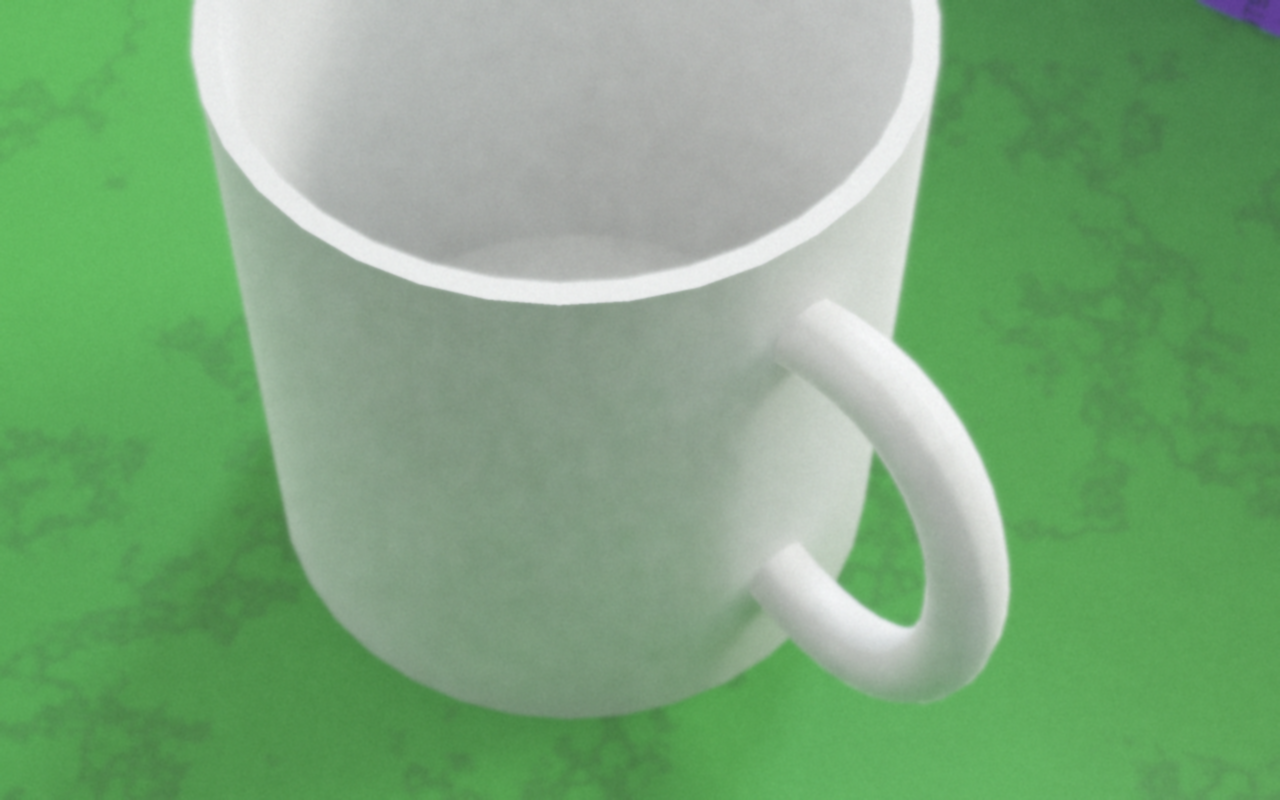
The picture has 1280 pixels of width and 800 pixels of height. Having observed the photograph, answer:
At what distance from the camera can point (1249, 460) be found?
1.195 ft

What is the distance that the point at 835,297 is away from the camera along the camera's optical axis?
0.278 meters

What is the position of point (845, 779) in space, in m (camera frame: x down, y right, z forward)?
(0.055, 0.030, 0.331)

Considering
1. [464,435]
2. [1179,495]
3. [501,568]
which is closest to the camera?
[464,435]

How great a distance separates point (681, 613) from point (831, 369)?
6.0cm

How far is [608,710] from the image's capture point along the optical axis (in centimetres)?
33.5

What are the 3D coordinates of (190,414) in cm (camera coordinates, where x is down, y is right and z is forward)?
(0.2, -7.2, 36.6)

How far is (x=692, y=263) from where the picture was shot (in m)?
0.381

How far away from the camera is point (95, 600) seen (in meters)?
0.346

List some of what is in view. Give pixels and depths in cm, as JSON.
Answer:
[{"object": "mug", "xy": [596, 412], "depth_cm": 27.4}]

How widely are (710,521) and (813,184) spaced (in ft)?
0.221

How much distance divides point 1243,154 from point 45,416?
0.685 ft

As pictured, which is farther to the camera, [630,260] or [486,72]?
[630,260]

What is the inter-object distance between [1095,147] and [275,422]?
162 millimetres

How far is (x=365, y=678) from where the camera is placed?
339mm

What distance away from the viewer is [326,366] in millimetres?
283

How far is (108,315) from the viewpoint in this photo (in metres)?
0.378

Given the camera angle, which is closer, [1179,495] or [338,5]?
[338,5]
